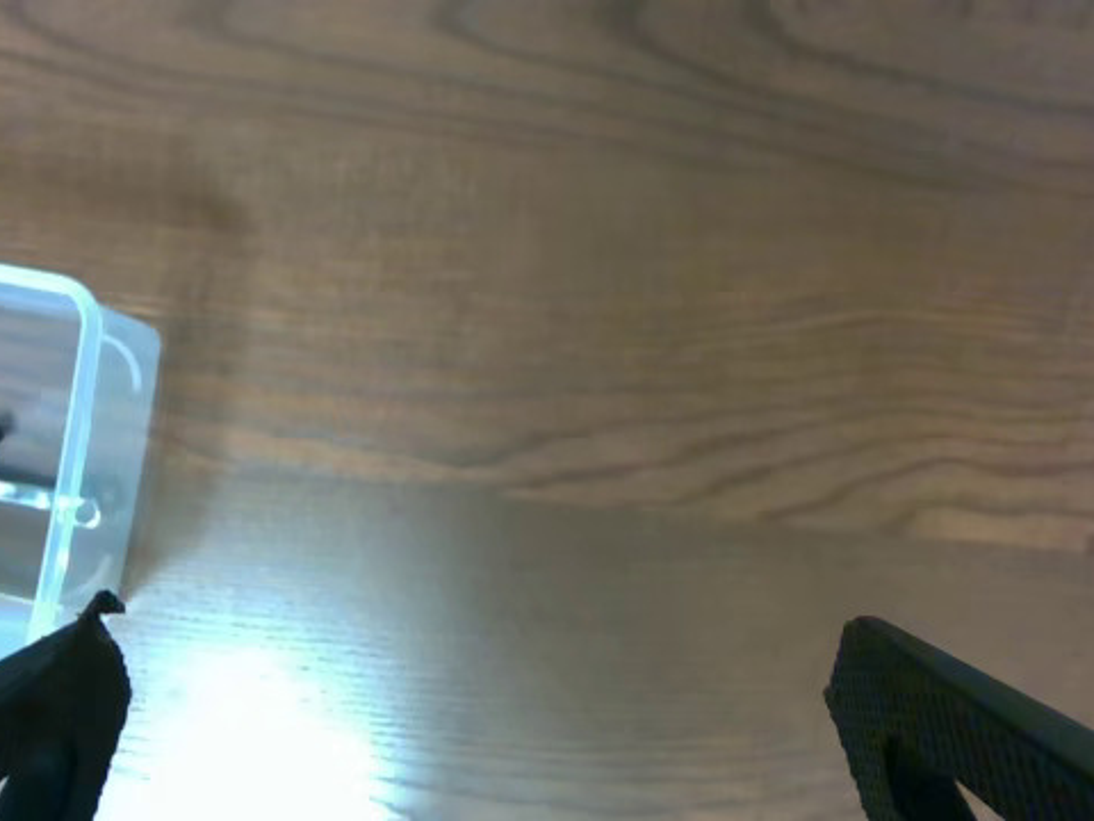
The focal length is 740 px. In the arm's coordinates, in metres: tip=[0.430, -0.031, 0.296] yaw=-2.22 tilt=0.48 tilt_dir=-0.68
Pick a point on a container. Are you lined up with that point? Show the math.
Container: at (46, 363)
Going straight down, the gripper lands at: (466, 499)
Error right in the image ≈ -0.230 m
Error up in the image ≈ 0.071 m
Image right, in the arm's axes = (cos(yaw), sin(yaw)) = (cos(-2.22), sin(-2.22)) = (-0.605, -0.797)
Image up, in the arm's axes = (-sin(yaw), cos(yaw)) = (0.797, -0.605)
Move = error right × image right + error up × image up = -0.230 × (-0.605, -0.797) + 0.071 × (0.797, -0.605) = (0.196, 0.140) m
Target = tip + move = (0.430, -0.031) + (0.196, 0.140) = (0.626, 0.109) m
Length of the move = √(0.196² + 0.140²) = 0.241 m
Lined up (within 0.02 m)? 0.241 ≥ 0.02, so no
